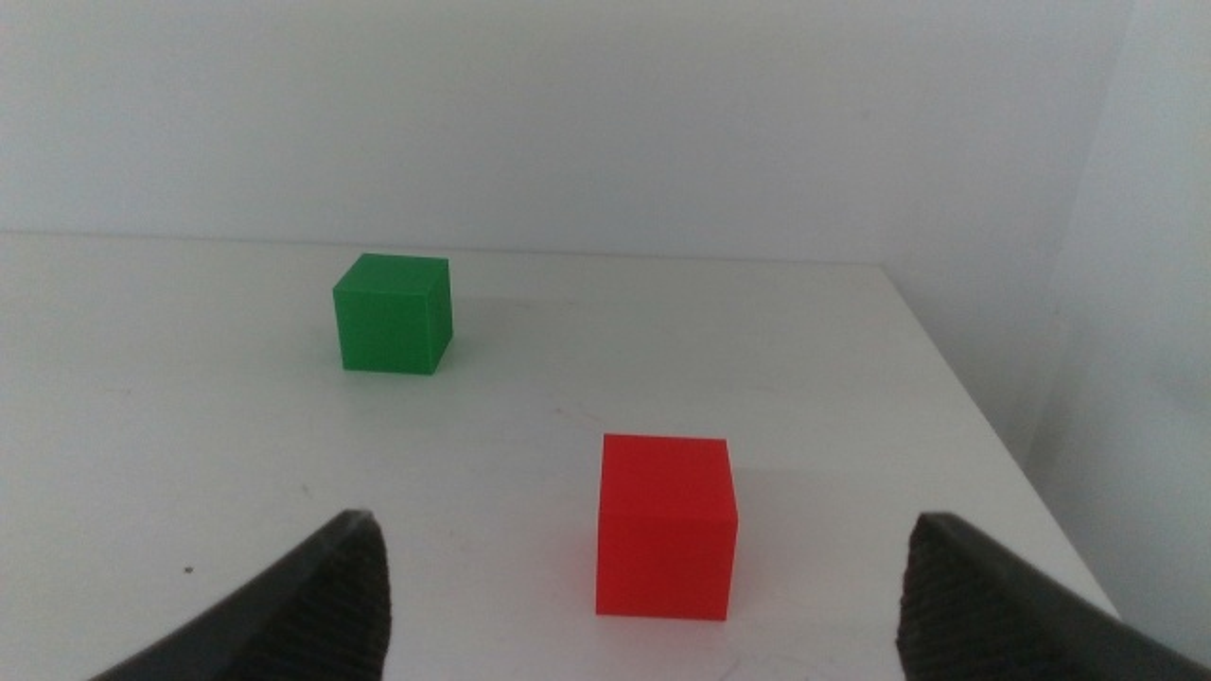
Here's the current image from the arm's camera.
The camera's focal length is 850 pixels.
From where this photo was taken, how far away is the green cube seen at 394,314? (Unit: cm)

46.8 cm

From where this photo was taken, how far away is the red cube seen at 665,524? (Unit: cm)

30.7 cm

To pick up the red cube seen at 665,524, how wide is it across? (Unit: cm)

4.9 cm

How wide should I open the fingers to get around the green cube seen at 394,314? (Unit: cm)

6.5 cm

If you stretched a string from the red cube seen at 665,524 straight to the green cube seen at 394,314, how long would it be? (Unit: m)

0.227 m

